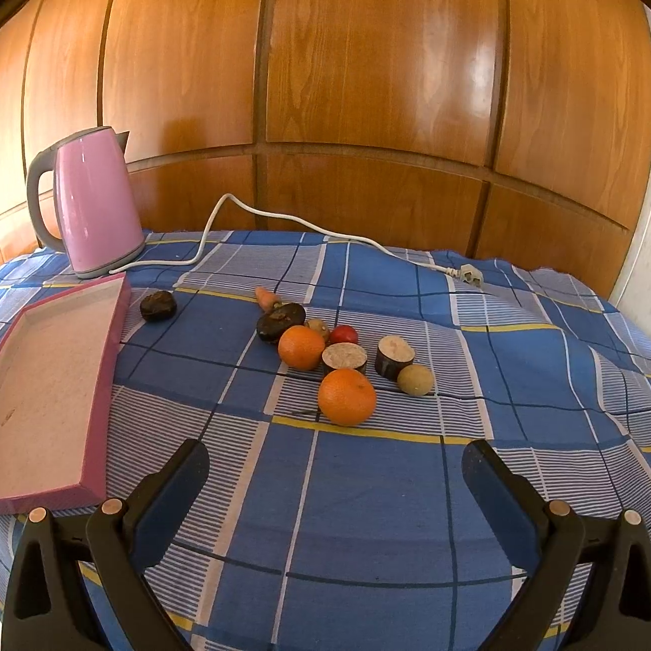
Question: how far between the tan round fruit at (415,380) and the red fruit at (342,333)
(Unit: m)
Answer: 0.077

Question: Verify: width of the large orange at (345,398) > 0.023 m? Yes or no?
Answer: yes

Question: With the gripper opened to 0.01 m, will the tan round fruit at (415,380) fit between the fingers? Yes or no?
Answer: no

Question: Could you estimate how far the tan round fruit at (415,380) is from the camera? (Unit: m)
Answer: 0.237

